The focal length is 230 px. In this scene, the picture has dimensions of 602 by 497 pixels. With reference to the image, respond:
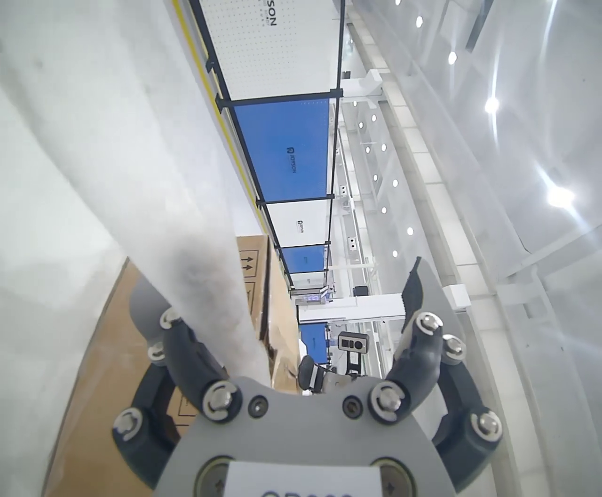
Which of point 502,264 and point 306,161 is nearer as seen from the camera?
point 306,161

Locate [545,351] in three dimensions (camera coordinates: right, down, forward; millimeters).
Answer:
(4650, 1994, 3941)

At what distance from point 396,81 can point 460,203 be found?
4899mm

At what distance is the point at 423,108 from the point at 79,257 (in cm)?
839.6

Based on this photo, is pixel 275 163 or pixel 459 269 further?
pixel 459 269

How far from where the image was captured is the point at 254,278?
0.732ft

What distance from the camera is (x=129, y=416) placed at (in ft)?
0.212

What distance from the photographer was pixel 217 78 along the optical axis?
6.098 feet

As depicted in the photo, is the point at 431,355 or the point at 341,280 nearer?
the point at 431,355

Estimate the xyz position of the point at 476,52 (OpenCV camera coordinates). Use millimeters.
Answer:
(3581, -4144, 4283)

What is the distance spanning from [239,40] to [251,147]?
93.9cm

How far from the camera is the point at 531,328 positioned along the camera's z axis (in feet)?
13.890

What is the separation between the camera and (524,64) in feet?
10.936

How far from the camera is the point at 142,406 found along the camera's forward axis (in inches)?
2.73

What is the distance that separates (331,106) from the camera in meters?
2.389

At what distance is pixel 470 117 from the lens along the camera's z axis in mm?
5097

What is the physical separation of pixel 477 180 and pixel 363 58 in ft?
20.323
